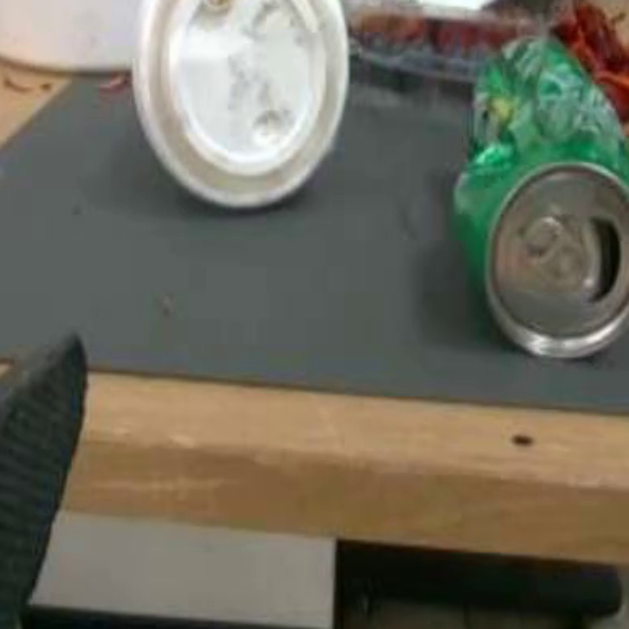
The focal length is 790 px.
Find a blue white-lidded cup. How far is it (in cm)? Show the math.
Pixel: (241, 59)
Endpoints: (132, 62), (348, 62)
Size in the image = 348 - 132 = 216 px
Actual size: about 9.0 cm
Distance from the camera = focal length * actual size / size in the image = 790 * 9.0 / 216 = 32.9 cm
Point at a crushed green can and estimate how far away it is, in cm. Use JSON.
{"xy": [546, 212], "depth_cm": 25.5}
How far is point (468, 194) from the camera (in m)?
0.288
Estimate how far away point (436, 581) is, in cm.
123.3
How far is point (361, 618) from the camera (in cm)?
123.2
